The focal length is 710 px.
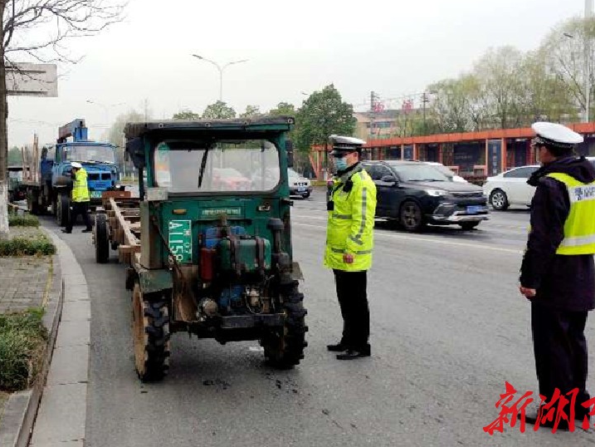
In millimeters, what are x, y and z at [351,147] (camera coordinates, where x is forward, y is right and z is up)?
(6350, 481, 677)

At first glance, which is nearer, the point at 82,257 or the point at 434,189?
the point at 82,257

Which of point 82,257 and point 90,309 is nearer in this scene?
point 90,309

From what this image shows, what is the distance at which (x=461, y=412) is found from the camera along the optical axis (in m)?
4.97

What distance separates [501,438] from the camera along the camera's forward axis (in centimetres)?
452

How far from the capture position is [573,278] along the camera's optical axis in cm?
454

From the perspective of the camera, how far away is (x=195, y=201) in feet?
19.4

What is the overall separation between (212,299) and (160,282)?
0.43 metres

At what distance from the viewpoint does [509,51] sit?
219ft

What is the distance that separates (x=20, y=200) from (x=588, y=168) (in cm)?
3684

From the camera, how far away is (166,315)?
5587 mm

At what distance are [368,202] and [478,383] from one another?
175 centimetres

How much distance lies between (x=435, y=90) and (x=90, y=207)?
62.8 m

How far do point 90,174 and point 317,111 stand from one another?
38.2 m

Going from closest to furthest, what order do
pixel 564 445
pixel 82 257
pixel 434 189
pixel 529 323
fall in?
pixel 564 445, pixel 529 323, pixel 82 257, pixel 434 189

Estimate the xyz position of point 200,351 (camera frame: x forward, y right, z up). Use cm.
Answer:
(668, -91, -119)

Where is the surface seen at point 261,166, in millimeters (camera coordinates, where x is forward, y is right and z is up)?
(6172, -309, 493)

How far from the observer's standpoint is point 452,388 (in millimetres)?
5480

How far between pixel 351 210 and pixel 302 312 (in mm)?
1047

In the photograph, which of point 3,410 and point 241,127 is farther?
point 241,127

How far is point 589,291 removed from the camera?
15.0ft

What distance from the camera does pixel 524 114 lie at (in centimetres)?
6656

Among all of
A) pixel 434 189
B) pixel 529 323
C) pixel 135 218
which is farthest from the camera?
pixel 434 189
